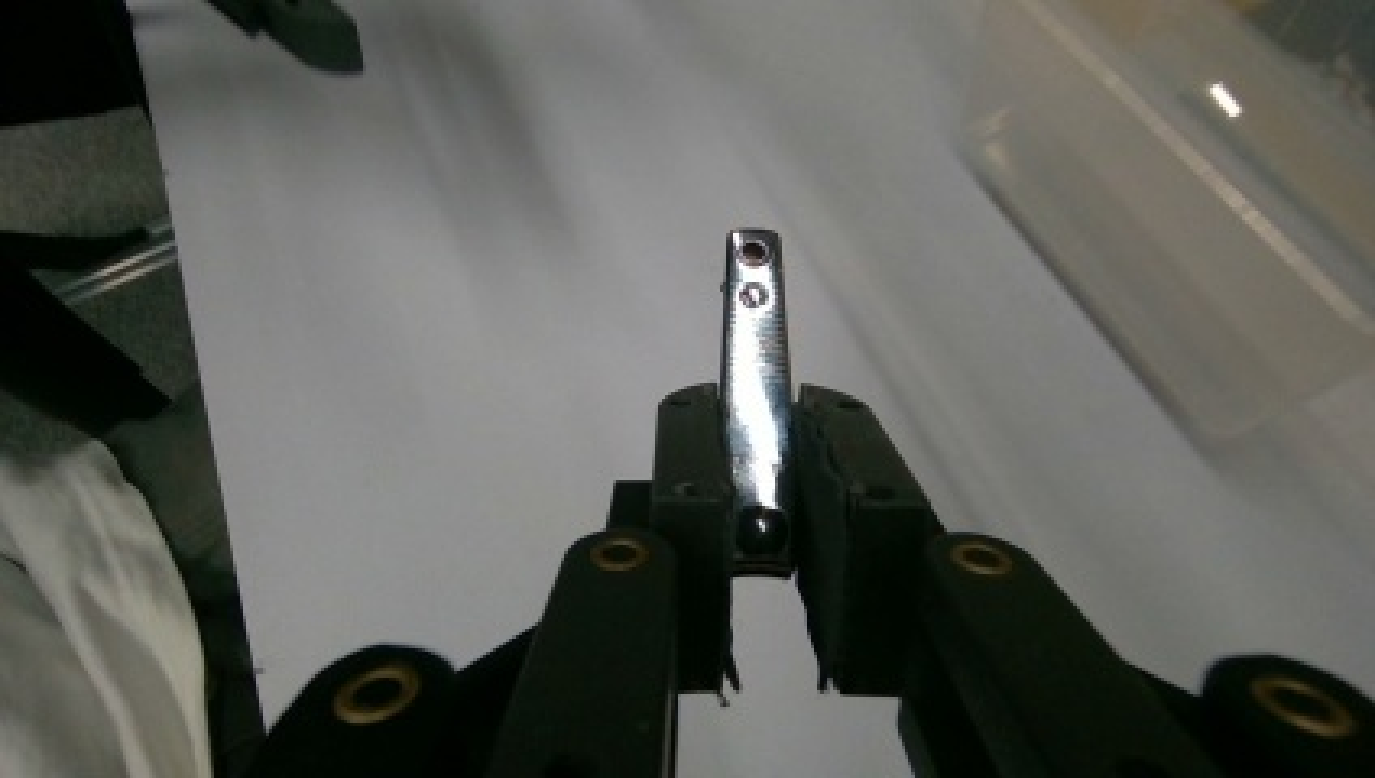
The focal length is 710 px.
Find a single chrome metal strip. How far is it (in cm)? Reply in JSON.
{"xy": [753, 380], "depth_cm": 9.4}
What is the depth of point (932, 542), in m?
0.070
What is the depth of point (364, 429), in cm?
22.9
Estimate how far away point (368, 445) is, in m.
0.226
